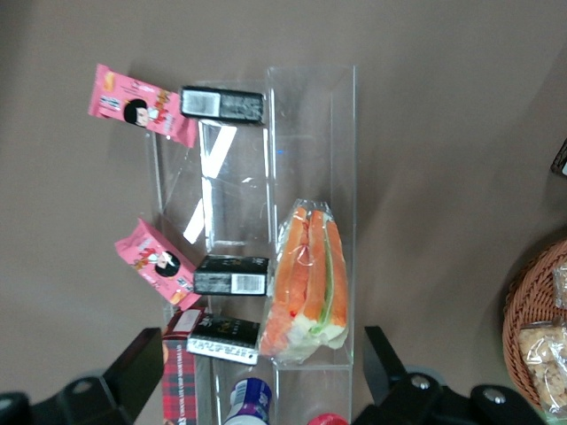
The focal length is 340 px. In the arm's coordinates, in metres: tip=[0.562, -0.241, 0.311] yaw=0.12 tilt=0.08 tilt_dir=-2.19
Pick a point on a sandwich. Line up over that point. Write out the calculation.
Sandwich: pixel (305, 282)
Where the gripper would land: (281, 261)
Error right in the image ≈ 0.018 m
Error up in the image ≈ -0.010 m
Image right, in the arm's axes = (cos(yaw), sin(yaw)) = (cos(0.12), sin(0.12)) = (0.993, 0.120)
Image up, in the arm's axes = (-sin(yaw), cos(yaw)) = (-0.120, 0.993)
Move = error right × image right + error up × image up = 0.018 × (0.993, 0.120) + (-0.010) × (-0.120, 0.993) = (0.019, -0.008) m
Goal = tip + move = (0.562, -0.241) + (0.019, -0.008) = (0.581, -0.249) m
Length of the move = √(0.019² + (-0.008)²) = 0.021 m
Lined up to begin with (within 0.02 m)? 0.021 ≥ 0.02, so no
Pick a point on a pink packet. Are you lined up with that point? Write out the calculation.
Pink packet: pixel (154, 261)
Where the gripper would land: (281, 261)
Error right in the image ≈ -0.167 m
Error up in the image ≈ -0.050 m
Image right, in the arm's axes = (cos(yaw), sin(yaw)) = (cos(0.12), sin(0.12)) = (0.993, 0.120)
Image up, in the arm's axes = (-sin(yaw), cos(yaw)) = (-0.120, 0.993)
Move = error right × image right + error up × image up = -0.167 × (0.993, 0.120) + (-0.050) × (-0.120, 0.993) = (-0.160, -0.070) m
Goal = tip + move = (0.562, -0.241) + (-0.160, -0.070) = (0.402, -0.311) m
Length of the move = √((-0.160)² + (-0.070)²) = 0.175 m
Lined up (within 0.02 m)? 0.175 ≥ 0.02, so no
